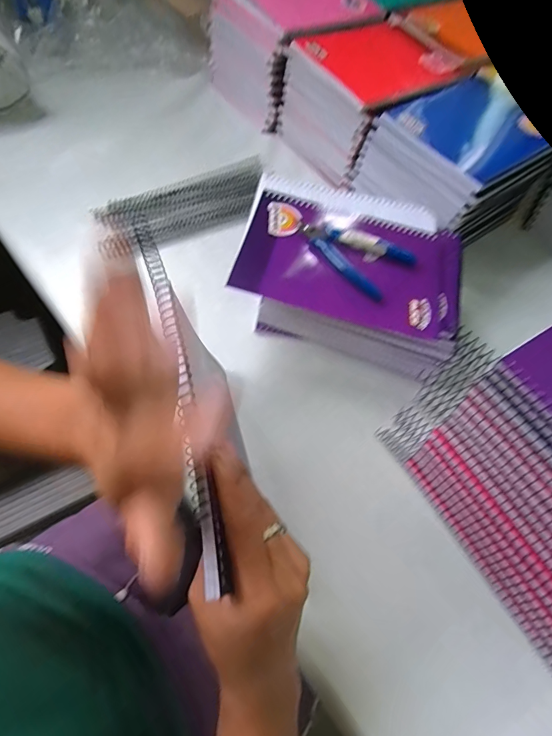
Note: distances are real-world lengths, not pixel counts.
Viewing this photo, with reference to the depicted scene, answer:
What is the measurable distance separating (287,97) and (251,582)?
2.005 feet

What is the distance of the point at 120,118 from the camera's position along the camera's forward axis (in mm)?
584

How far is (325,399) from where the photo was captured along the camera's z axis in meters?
0.400

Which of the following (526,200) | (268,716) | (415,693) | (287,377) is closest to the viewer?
(268,716)

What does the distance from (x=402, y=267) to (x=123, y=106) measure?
1.652 ft

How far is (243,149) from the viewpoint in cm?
60.8

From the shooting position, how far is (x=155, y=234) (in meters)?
0.472

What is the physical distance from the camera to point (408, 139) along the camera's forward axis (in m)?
0.465

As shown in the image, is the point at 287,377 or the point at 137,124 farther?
the point at 137,124

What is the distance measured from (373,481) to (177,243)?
0.344 meters

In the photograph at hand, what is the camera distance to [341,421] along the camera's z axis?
1.279ft

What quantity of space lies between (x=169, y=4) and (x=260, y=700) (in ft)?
2.791

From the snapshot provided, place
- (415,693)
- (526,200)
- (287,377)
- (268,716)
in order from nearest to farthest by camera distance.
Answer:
(268,716) → (415,693) → (287,377) → (526,200)

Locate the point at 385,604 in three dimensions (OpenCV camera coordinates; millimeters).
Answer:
(89, 193, 326)

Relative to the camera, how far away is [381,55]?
0.530m

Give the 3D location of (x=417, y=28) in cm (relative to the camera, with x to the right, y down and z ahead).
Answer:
(20.8, -50.0, 59.0)

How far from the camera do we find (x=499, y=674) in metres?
0.311

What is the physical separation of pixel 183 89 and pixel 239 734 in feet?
2.543

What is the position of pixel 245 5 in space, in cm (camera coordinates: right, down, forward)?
(-4.5, -52.2, 57.6)

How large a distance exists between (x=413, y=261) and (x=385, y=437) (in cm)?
17.6

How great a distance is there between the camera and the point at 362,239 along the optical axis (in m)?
0.396

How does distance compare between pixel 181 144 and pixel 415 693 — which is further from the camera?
pixel 181 144
